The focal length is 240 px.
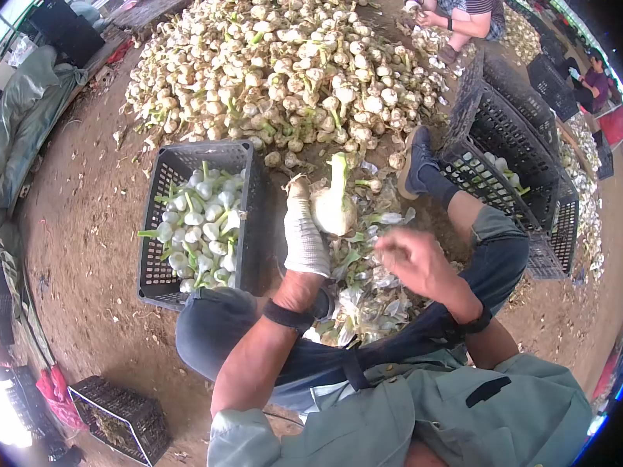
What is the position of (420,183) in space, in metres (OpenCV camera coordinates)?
(0.340, -0.151, 0.674)

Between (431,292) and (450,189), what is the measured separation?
44.6cm

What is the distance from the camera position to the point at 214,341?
0.284 meters

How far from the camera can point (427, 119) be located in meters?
0.816

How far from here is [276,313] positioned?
294mm

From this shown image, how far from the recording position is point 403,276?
0.301 m

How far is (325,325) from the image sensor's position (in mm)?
691

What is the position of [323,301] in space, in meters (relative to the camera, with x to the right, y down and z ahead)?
(0.035, 0.184, 0.629)

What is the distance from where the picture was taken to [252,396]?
0.849 feet

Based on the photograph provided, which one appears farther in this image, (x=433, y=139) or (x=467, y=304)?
(x=433, y=139)

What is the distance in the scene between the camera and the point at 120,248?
74.5cm

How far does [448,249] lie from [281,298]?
72.5cm

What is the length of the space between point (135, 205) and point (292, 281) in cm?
84.9

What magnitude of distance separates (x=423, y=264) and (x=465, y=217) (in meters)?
0.366

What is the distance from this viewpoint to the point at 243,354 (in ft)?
0.900

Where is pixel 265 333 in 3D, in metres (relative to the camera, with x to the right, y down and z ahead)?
(-0.058, 0.128, 0.284)

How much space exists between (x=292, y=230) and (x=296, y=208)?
2.7cm

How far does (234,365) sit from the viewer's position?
0.268 meters

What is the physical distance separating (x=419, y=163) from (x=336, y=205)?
1.778 feet

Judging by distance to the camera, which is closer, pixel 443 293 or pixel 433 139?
pixel 443 293
